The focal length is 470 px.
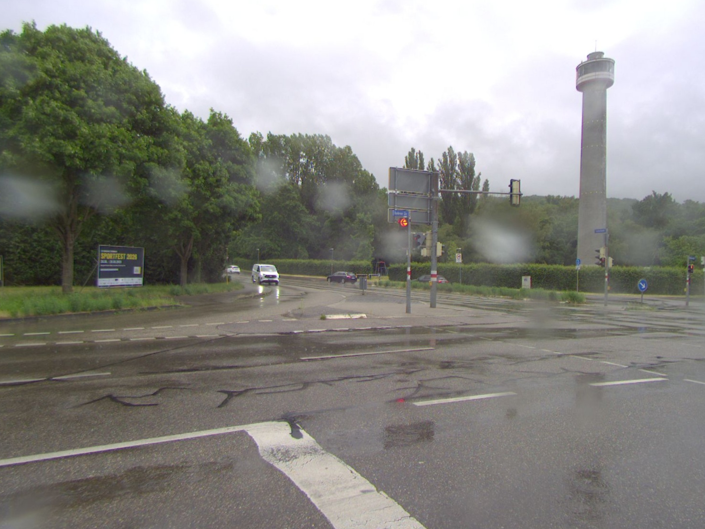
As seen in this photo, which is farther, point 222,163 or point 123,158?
point 222,163

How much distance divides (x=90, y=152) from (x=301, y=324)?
38.5 feet

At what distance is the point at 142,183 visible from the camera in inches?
910

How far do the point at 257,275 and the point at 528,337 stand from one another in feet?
129

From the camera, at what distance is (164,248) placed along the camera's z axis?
3809 centimetres

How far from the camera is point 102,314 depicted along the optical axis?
15969 mm

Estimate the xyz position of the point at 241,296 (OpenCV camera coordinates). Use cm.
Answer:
(-596, 164, 2516)

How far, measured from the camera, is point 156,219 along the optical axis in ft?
99.0

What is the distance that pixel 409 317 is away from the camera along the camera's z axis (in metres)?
15.3

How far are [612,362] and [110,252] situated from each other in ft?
82.1

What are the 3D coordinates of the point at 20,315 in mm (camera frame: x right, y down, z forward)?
(-9693, 1418, 13559)

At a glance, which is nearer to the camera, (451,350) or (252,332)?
(451,350)

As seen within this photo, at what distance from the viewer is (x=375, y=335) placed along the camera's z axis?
36.2 feet

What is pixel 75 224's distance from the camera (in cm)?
2129

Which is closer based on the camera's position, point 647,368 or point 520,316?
point 647,368

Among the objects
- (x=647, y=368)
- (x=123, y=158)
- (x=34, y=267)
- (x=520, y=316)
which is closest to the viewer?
(x=647, y=368)

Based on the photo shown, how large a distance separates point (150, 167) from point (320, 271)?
5828 centimetres

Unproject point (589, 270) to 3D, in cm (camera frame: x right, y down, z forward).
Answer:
(2434, 59, 4838)

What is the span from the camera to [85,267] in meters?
38.9

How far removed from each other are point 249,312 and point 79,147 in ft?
31.7

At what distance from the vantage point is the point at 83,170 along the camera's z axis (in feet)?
59.3

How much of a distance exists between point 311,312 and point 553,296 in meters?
20.6

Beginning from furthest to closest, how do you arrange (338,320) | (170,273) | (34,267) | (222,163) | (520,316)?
(170,273), (34,267), (222,163), (520,316), (338,320)
